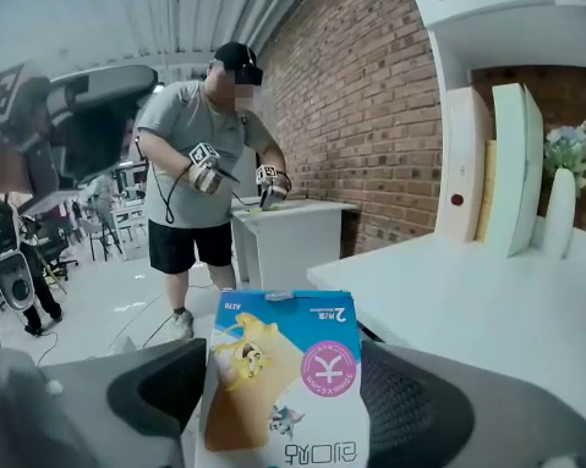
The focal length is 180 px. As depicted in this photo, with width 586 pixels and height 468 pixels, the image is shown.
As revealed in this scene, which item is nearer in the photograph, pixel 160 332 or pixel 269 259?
pixel 269 259

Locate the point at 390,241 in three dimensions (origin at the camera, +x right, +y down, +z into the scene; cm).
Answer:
(46.8, 2.8, 83.5)

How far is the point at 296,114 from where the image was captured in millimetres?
1349

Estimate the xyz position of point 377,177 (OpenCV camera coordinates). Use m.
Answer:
(0.407, -0.277, 0.852)

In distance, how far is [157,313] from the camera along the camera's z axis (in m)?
1.18

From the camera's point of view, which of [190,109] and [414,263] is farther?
[190,109]

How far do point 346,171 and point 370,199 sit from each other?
22.8 centimetres

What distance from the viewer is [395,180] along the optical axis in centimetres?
76.5

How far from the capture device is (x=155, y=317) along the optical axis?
3.737 ft

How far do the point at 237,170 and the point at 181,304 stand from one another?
5.079 ft

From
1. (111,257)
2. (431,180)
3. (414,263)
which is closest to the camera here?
(414,263)

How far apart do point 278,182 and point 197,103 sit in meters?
0.51

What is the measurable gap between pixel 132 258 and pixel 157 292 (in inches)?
59.01

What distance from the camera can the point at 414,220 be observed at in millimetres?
717

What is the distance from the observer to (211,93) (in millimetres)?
682

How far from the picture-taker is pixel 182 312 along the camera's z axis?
3.557 ft

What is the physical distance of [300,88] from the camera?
1.24 metres
